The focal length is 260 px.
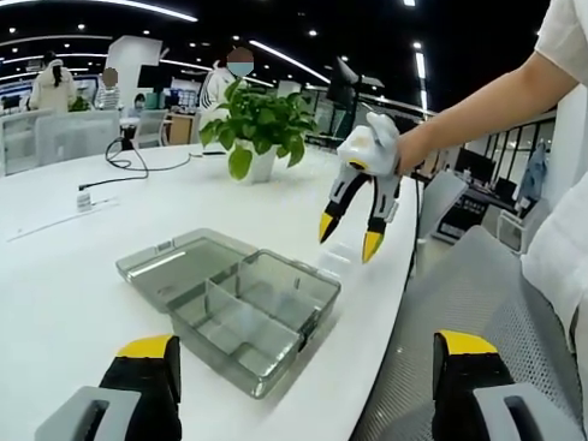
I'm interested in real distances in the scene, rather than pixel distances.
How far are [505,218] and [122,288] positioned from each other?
9.027ft

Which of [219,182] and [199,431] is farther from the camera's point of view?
[219,182]

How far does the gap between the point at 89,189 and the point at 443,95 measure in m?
6.185

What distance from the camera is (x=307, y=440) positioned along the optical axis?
149 mm

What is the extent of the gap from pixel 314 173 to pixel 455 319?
93.6cm

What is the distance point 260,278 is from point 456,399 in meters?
0.304

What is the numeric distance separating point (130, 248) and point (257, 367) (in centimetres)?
28.0

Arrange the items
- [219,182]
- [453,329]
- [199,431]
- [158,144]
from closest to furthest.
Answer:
[199,431] → [453,329] → [219,182] → [158,144]

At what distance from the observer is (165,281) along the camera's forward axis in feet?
0.854

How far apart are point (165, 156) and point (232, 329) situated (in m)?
0.921

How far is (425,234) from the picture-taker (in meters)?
1.082

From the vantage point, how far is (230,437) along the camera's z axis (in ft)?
0.460

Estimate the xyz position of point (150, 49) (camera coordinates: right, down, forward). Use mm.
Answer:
(-3133, -3693, 3897)

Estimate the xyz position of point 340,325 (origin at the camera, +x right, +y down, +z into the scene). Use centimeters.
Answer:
(5.8, 13.0, 29.2)

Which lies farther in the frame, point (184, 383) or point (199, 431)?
point (184, 383)

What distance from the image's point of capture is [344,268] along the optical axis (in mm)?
418

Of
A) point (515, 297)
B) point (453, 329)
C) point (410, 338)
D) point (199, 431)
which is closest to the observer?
point (199, 431)

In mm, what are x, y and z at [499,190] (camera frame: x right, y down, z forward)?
(2710, -419, 2524)

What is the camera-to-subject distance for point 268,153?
0.763 meters

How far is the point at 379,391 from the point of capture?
0.691 ft

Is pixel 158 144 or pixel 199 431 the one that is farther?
pixel 158 144

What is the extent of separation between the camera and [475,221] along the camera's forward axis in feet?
8.058

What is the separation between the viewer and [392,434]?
0.151 meters
